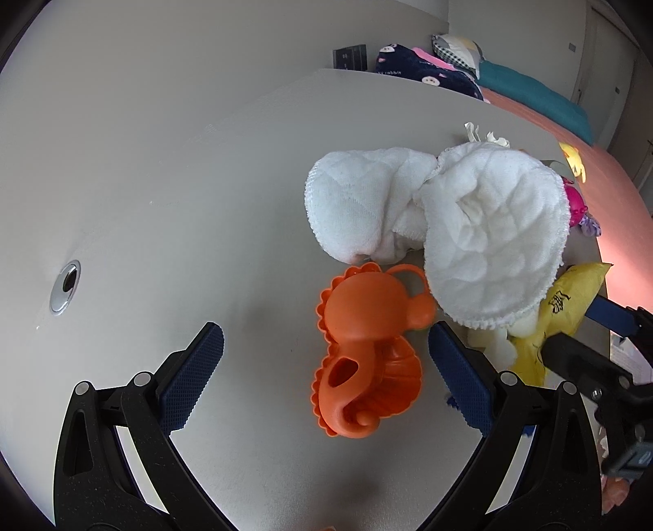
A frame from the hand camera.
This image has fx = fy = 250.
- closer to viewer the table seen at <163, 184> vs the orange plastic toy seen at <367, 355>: orange plastic toy
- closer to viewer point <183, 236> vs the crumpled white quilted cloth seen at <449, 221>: crumpled white quilted cloth seen at <449, 221>
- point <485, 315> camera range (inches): 2.9
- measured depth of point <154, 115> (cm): 20.5
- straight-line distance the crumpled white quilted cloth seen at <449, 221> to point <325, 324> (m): 0.069
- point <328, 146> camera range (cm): 22.1
